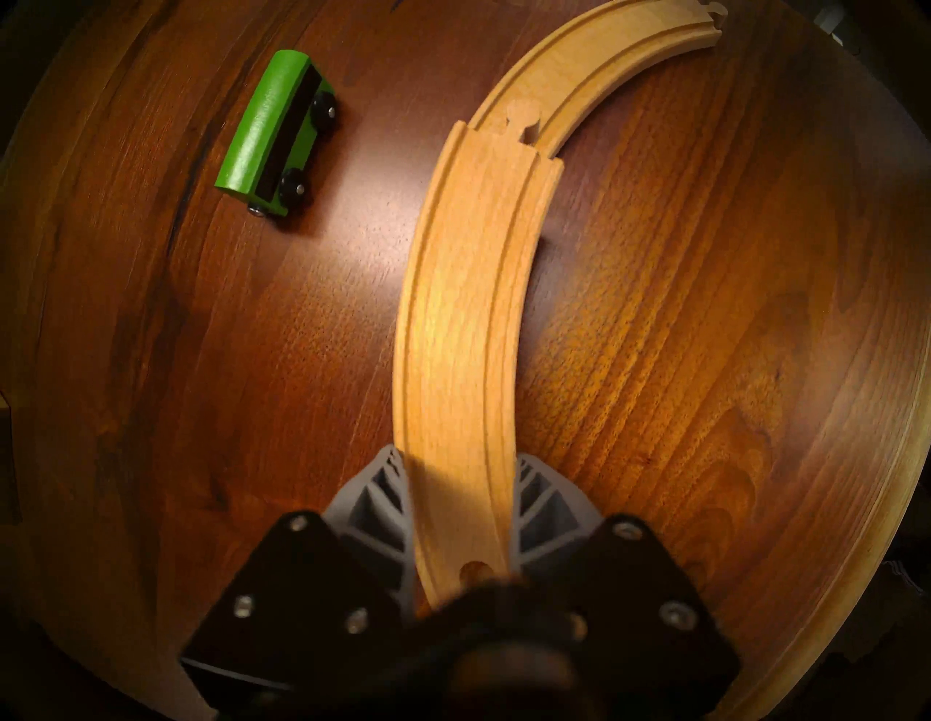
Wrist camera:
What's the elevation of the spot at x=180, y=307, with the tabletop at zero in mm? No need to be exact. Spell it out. Zero millimetres
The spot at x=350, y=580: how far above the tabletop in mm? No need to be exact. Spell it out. One hundred two millimetres
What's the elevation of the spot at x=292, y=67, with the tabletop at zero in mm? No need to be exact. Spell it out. Thirty-seven millimetres
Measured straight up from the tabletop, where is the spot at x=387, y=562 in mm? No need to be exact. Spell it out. Ninety-two millimetres
